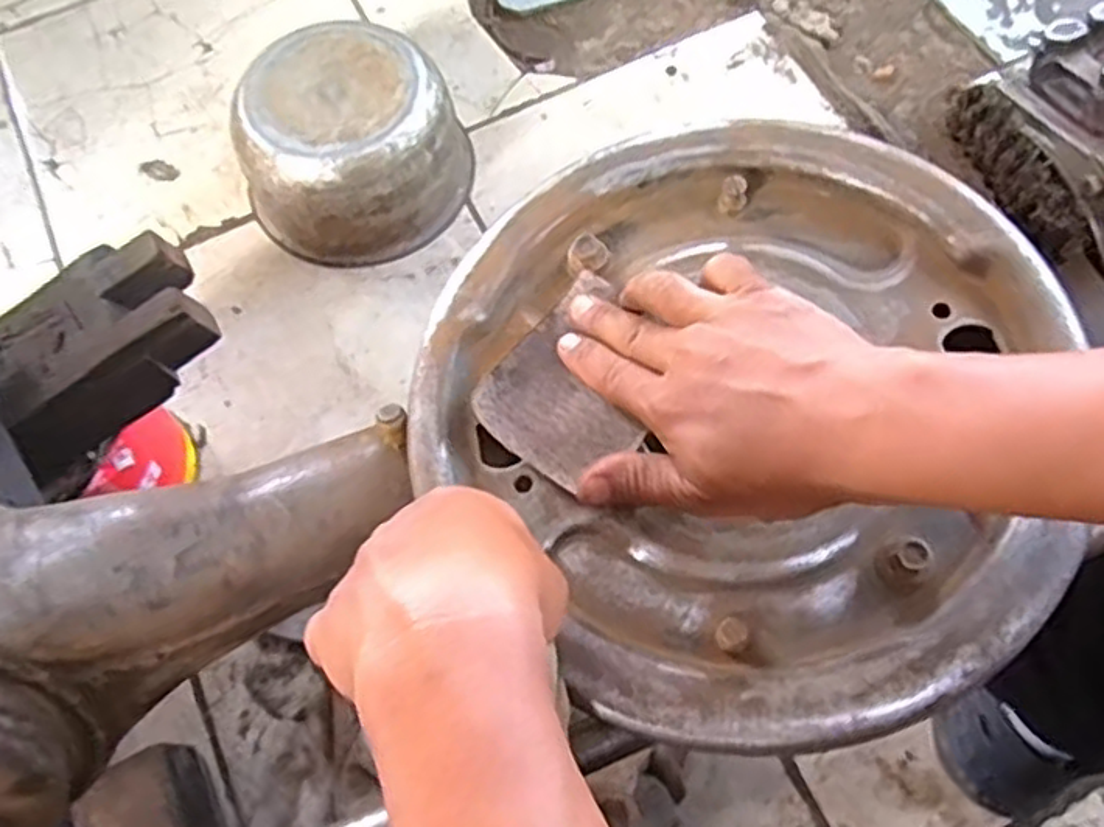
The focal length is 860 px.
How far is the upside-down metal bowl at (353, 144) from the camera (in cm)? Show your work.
Endpoints: (353, 20), (353, 267)
True size ≈ 24.7 cm
Apparent size = 267 - 20 = 247 px
Depth = focal length · true size / apparent size = 860 · 24.7 / 247 = 86.0 cm
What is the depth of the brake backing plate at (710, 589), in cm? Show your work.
Endpoints: (418, 351), (1085, 347)
True size ≈ 30.8 cm
Apparent size = √((1085 - 418)² + (351 - 347)²) = 667 px
Depth = focal length · true size / apparent size = 860 · 30.8 / 667 = 39.7 cm
